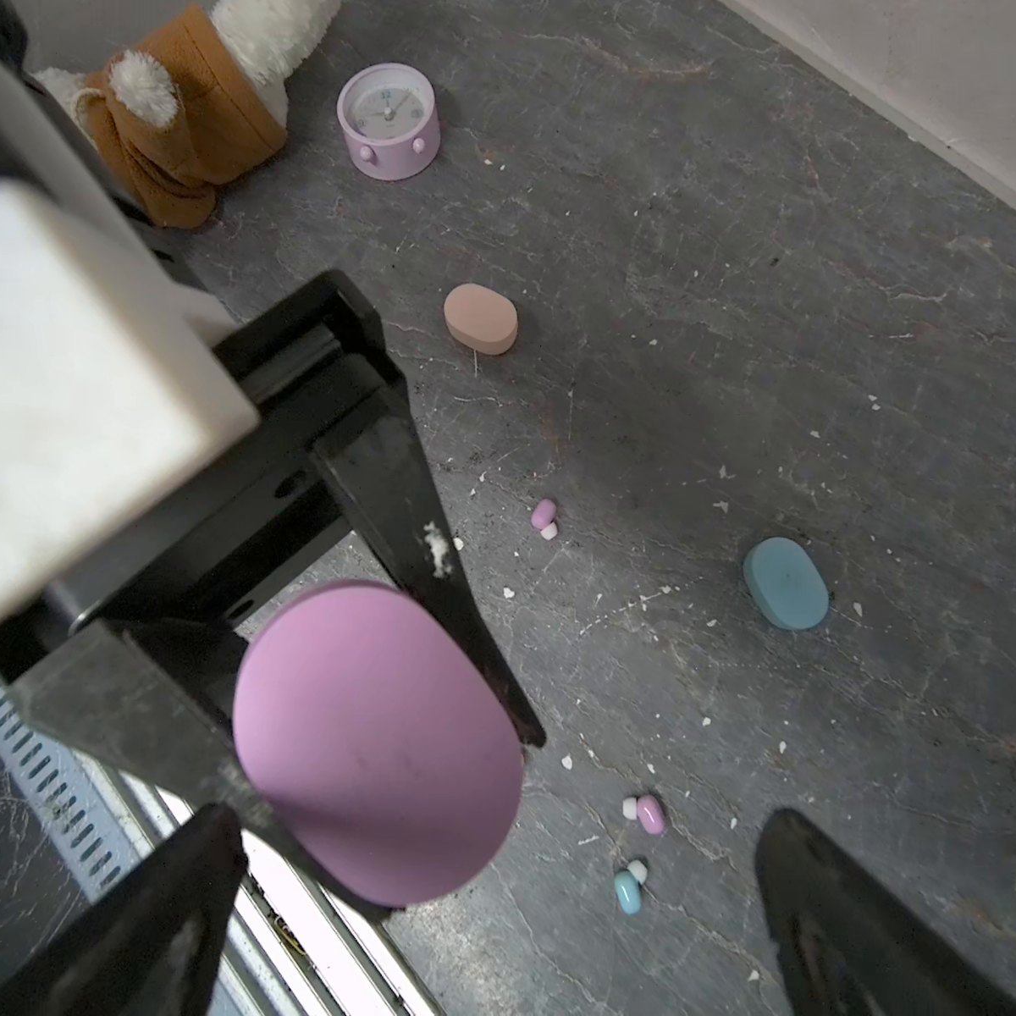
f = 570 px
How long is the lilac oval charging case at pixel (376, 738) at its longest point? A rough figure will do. Best guess, 6 centimetres.
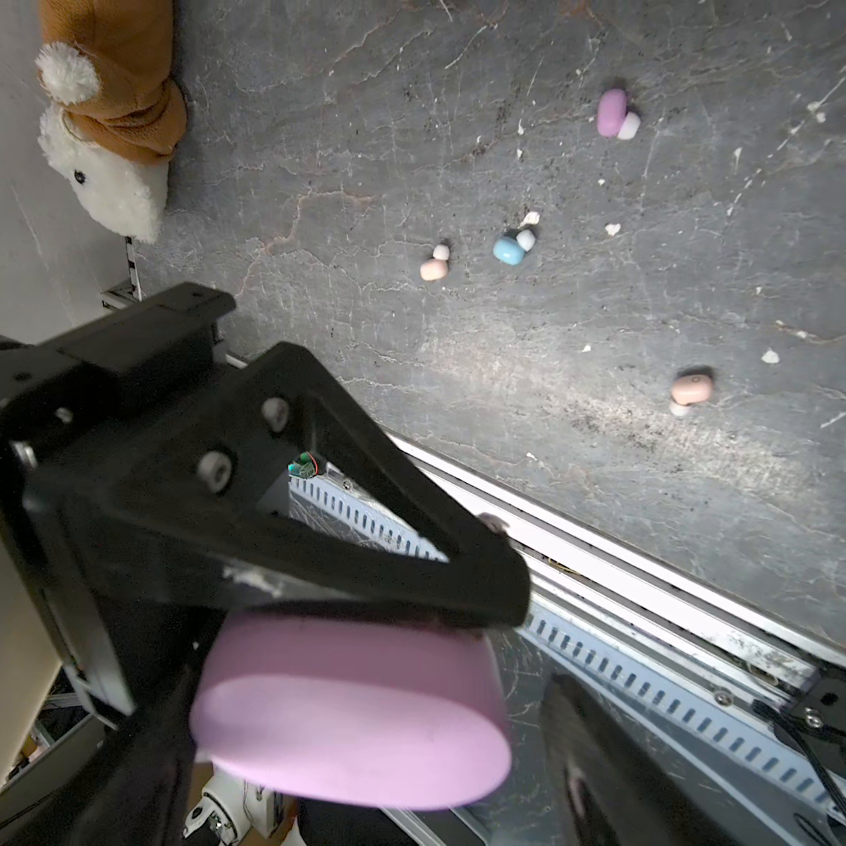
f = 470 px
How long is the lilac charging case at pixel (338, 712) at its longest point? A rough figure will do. Best guess, 5 centimetres.
